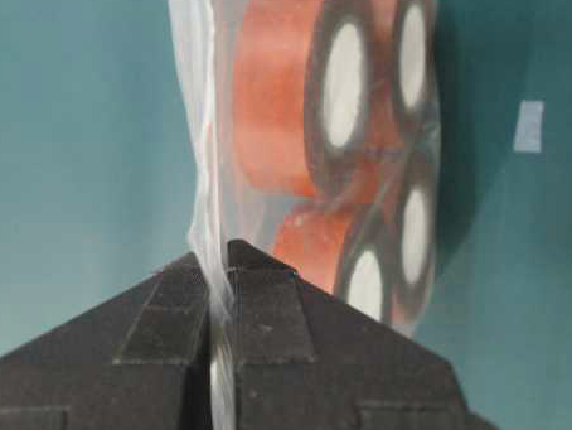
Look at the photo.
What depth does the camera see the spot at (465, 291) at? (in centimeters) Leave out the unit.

32.1

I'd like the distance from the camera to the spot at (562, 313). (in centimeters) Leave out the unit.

31.6

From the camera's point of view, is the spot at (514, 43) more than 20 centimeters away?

Yes

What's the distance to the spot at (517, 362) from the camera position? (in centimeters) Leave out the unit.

32.6

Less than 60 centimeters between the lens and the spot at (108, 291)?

Yes

